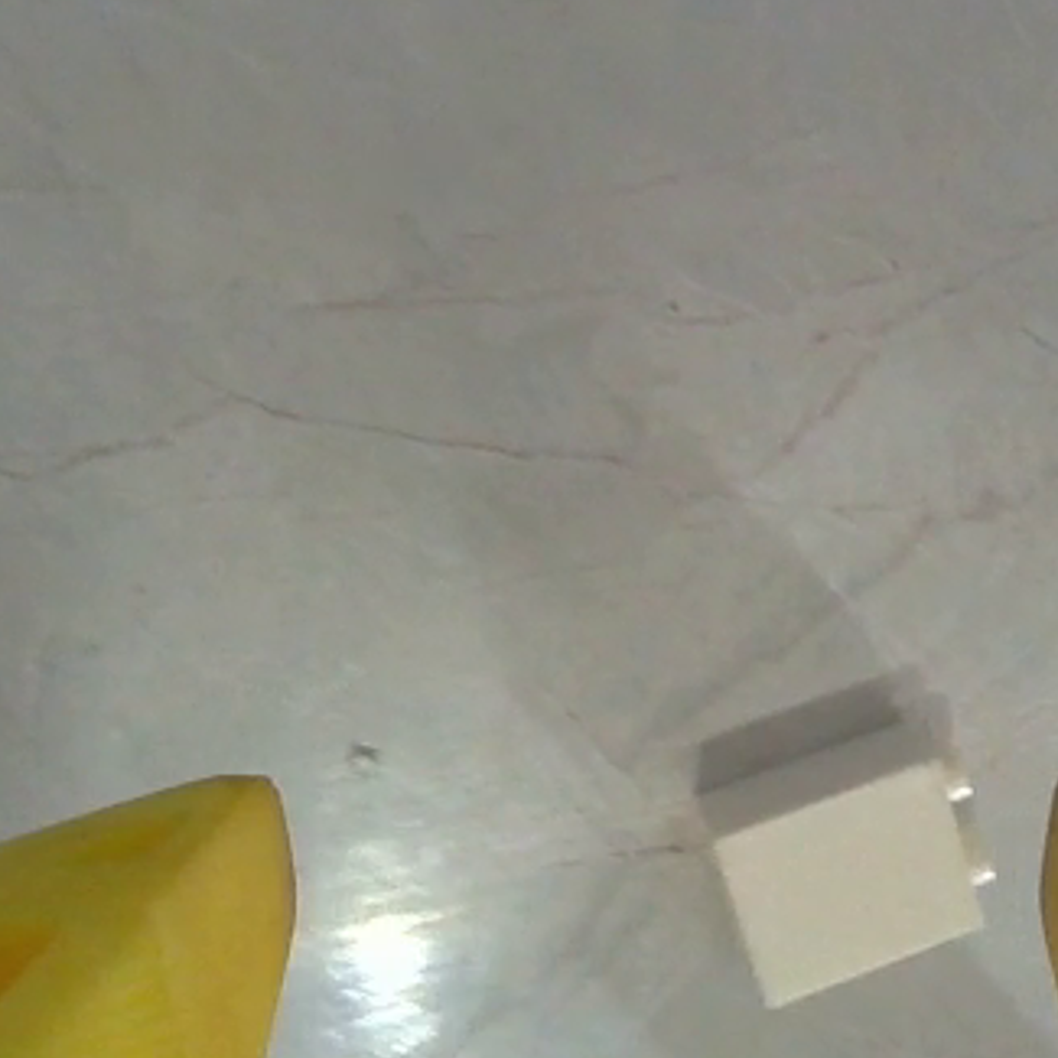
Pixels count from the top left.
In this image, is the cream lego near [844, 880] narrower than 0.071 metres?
yes
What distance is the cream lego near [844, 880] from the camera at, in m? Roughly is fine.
0.20 metres
